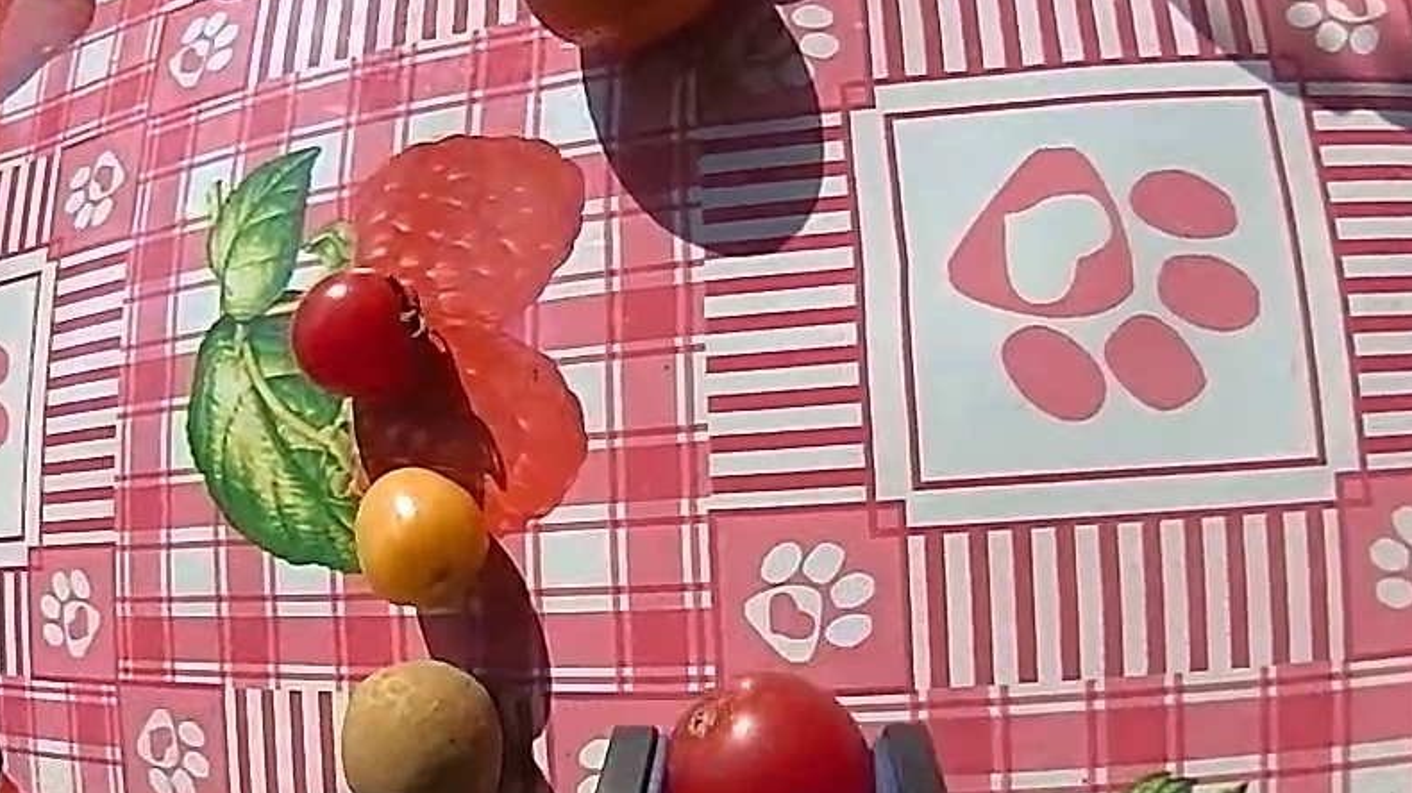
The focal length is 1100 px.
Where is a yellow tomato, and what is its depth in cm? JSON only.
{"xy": [420, 538], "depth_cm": 16.5}
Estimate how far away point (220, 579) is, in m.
0.190
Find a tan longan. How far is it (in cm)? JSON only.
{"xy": [420, 743], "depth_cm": 15.4}
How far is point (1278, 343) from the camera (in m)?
0.157
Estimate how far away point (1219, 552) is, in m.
0.156
